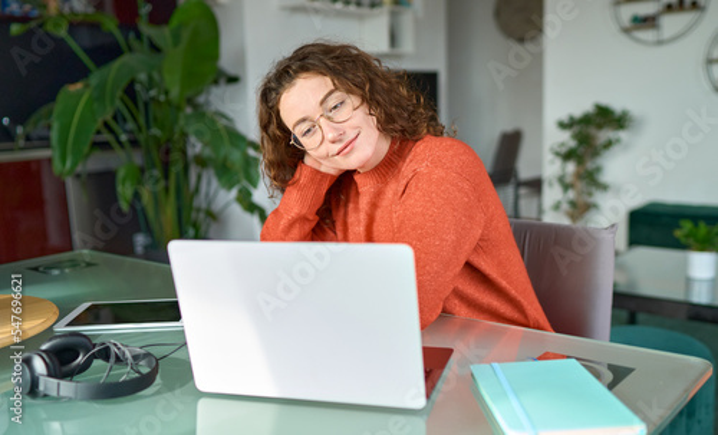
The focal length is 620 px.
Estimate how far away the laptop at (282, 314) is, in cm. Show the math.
Endpoints: (181, 322), (420, 327)
Real size ≈ 27.2 cm
Size in the image = sqrt((420 - 181)^2 + (327 - 322)^2) = 239 px
Distance from the camera = focal length * real size / size in the image = 620 * 27.2 / 239 = 70.6 cm
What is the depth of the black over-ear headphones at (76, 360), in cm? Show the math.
Endpoints: (21, 362), (159, 369)
Real size ≈ 17.7 cm
Size in the image = sqrt((159 - 21)^2 + (369 - 362)^2) = 138 px
Distance from the camera = focal length * real size / size in the image = 620 * 17.7 / 138 = 79.5 cm
